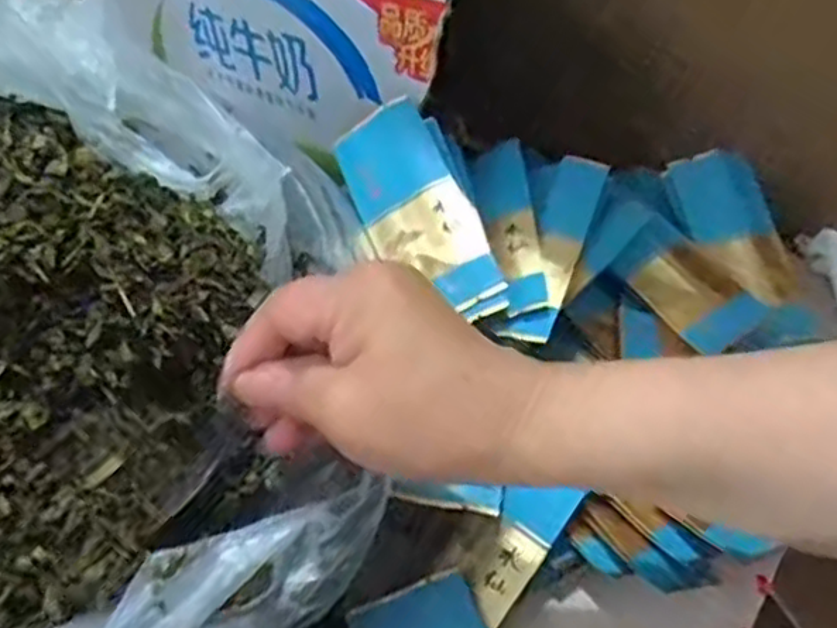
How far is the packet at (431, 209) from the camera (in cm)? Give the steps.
Edges: (364, 119), (480, 318)
Real size ~ 12.4 cm
Size in the image = sqrt((480 - 364)**2 + (318 - 119)**2) = 230 px
Focal length ~ 830 px
Distance from the camera = focal length * real size / size in the image = 830 * 12.4 / 230 = 44.7 cm
